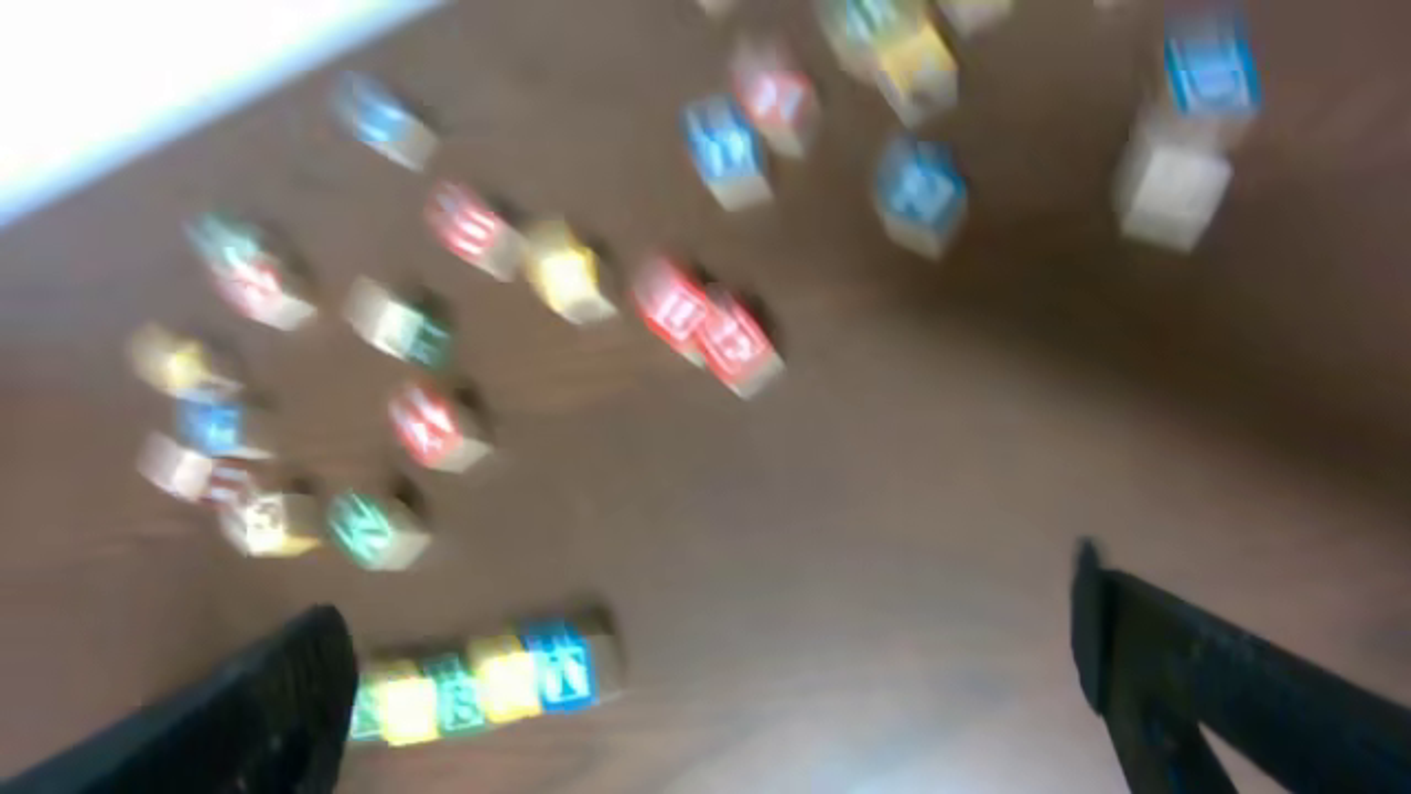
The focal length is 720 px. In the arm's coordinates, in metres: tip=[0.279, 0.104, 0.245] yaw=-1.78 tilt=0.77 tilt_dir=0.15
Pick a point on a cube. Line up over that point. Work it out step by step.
Cube: at (722, 142)
Spot straight below the gripper: (879, 616)
Gap right in the picture ≈ -0.065 m
Gap up in the picture ≈ 0.246 m
Picture right, in the arm's axes = (cos(yaw), sin(yaw)) = (cos(-1.78), sin(-1.78)) = (-0.208, -0.978)
Picture up, in the arm's axes = (-sin(yaw), cos(yaw)) = (0.978, -0.208)
Move = gap right × picture right + gap up × picture up = -0.065 × (-0.208, -0.978) + 0.246 × (0.978, -0.208) = (0.254, 0.012) m
Target = tip + move = (0.279, 0.104) + (0.254, 0.012) = (0.533, 0.116) m
Length of the move = √(0.254² + 0.012²) = 0.254 m
Already lined up (within 0.02 m)? 0.254 ≥ 0.02, so no
